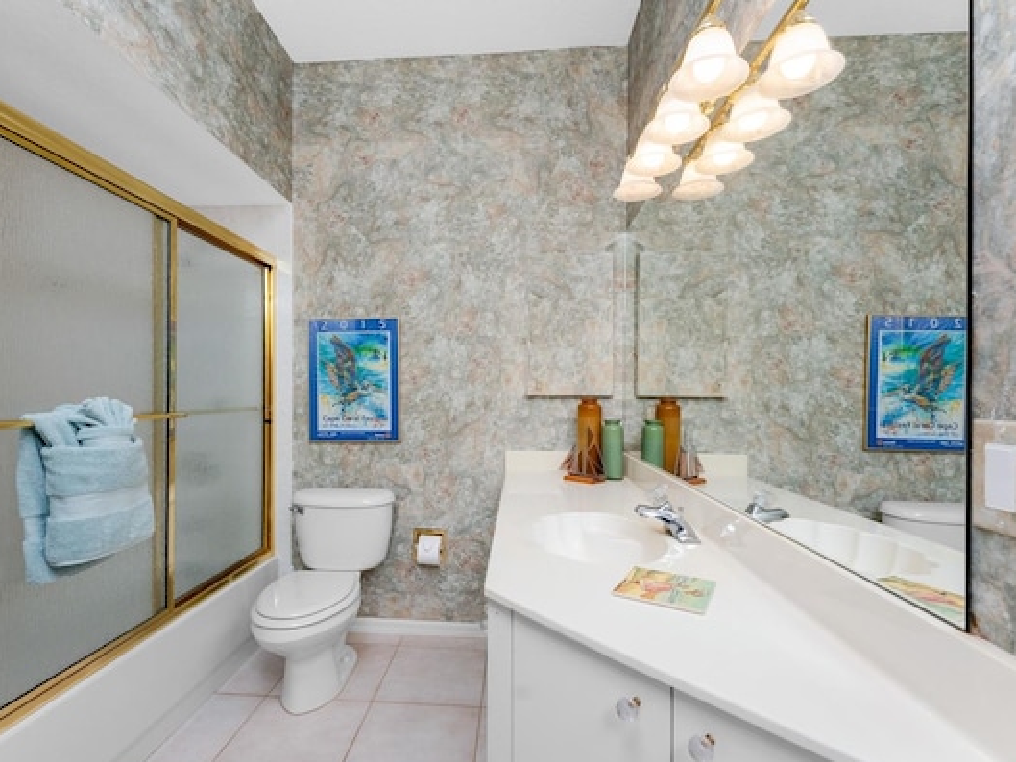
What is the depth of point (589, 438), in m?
2.15
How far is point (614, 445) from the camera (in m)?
2.08
